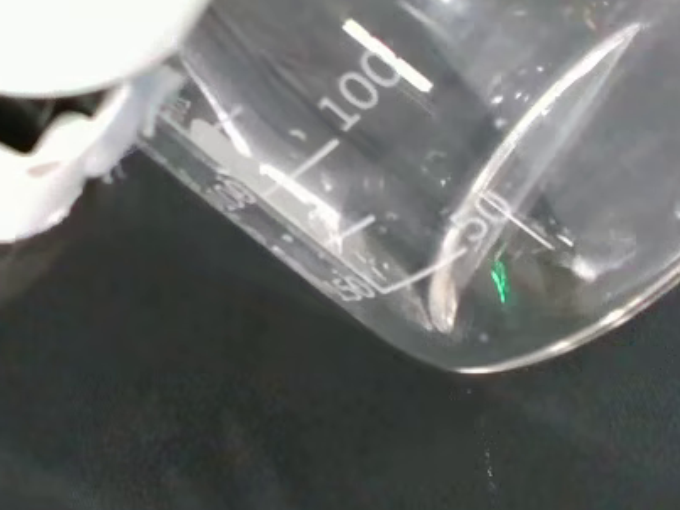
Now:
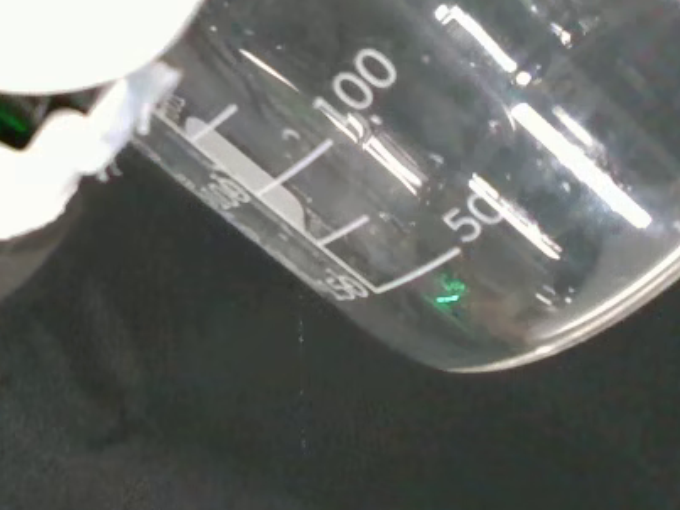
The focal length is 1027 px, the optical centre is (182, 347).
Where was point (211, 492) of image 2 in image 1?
out of view
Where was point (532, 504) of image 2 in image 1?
out of view
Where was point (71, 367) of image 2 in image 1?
out of view
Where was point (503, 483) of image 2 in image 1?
out of view
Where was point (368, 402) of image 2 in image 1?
out of view
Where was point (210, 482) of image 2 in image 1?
out of view
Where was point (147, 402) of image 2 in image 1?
out of view
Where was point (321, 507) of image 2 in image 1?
out of view
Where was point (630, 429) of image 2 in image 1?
out of view
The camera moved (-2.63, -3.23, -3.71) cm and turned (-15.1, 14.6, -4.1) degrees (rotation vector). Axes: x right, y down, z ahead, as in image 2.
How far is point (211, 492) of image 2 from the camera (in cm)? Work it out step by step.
Same point in image 1: out of view, so can't triangulate
Estimated depth: about 29.7 cm
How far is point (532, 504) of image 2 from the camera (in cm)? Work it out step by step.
Same point in image 1: out of view, so can't triangulate
Estimated depth: about 33.4 cm
